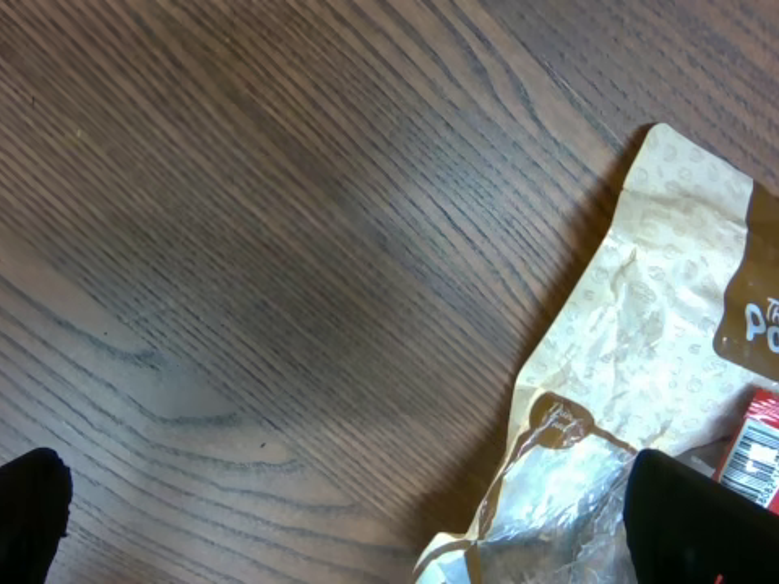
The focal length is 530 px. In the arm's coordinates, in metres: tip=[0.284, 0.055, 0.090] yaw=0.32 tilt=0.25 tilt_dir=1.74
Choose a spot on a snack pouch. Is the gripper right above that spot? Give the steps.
Snack pouch: at (706, 315)
Spot straight below the gripper: (325, 329)
Gap right in the image ≈ 0.122 m
Gap up in the image ≈ 0.012 m
Image right, in the arm's axes = (cos(yaw), sin(yaw)) = (cos(0.32), sin(0.32)) = (0.949, 0.315)
Image up, in the arm's axes = (-sin(yaw), cos(yaw)) = (-0.315, 0.949)
Move = gap right × image right + gap up × image up = 0.122 × (0.949, 0.315) + 0.012 × (-0.315, 0.949) = (0.112, 0.050) m
Target = tip + move = (0.284, 0.055) + (0.112, 0.050) = (0.396, 0.105) m
Length of the move = √(0.112² + 0.050²) = 0.123 m
Lined up (within 0.02 m)? 0.123 ≥ 0.02, so no
